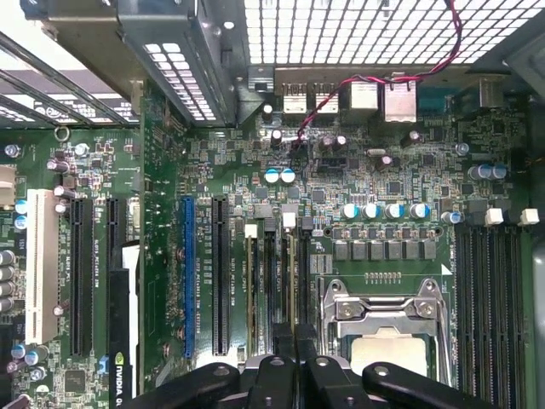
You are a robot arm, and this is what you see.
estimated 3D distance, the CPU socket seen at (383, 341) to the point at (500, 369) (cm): 7.3
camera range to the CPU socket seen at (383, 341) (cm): 19.2
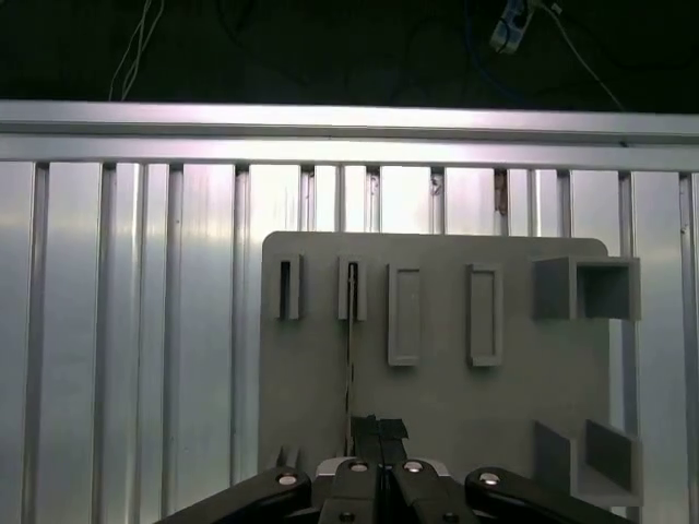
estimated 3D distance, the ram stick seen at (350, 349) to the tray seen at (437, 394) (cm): 5.8
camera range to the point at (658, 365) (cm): 26.5
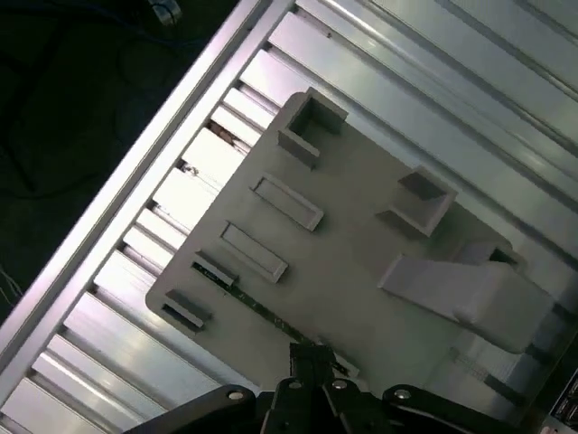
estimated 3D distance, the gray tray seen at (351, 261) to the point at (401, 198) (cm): 6.3
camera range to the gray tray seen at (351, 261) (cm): 27.8
